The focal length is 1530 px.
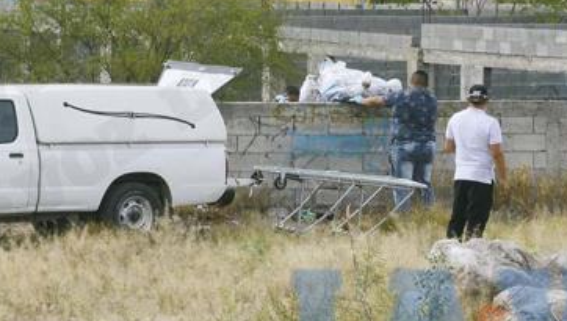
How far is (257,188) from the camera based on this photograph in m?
19.2

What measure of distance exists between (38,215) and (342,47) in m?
17.5

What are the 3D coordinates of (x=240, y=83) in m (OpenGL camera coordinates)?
(-0.76, 1.36, -27.13)

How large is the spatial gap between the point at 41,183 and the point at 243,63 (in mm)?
9970

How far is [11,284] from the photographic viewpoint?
13281 mm

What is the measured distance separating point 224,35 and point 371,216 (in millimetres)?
7189

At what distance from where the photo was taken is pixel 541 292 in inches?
427

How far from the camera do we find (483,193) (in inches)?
599

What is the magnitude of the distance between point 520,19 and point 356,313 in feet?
104

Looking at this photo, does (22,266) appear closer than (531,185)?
Yes

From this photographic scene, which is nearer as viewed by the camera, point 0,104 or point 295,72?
point 0,104

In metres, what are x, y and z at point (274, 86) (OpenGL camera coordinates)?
(-0.16, 1.39, -29.00)

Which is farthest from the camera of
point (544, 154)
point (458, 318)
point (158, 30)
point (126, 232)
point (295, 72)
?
point (295, 72)

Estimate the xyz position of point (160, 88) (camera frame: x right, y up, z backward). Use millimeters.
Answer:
(-1383, 811, -17240)

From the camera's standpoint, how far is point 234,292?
500 inches

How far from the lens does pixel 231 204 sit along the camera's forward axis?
1901cm

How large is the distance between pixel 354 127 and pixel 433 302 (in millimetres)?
9094

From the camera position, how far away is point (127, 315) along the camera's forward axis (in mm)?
12199

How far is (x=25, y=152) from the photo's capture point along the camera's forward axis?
16.4 m

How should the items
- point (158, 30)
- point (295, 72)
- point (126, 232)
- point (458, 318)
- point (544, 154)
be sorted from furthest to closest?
point (295, 72) → point (158, 30) → point (544, 154) → point (126, 232) → point (458, 318)

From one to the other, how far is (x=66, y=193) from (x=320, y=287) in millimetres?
5843

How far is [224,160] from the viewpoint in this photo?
17.6 m

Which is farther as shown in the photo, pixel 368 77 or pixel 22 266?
pixel 368 77
